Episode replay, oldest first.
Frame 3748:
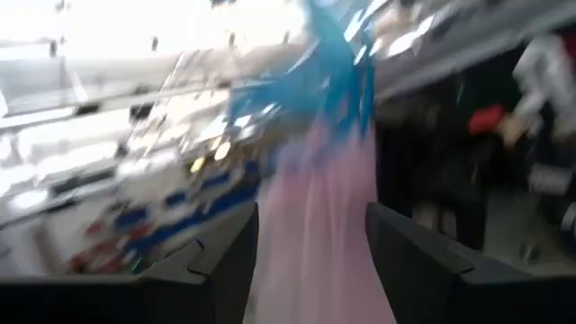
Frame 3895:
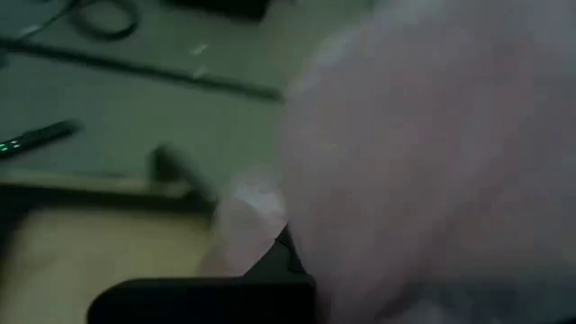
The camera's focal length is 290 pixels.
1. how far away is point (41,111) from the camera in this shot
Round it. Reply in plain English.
Around 1.2 metres.
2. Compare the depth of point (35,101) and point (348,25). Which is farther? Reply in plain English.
Point (348,25).
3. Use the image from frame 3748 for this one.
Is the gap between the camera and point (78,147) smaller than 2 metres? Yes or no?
No
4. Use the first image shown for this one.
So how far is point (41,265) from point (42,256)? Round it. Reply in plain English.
approx 0.1 metres
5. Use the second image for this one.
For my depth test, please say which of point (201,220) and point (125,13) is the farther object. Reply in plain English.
It would be point (125,13).
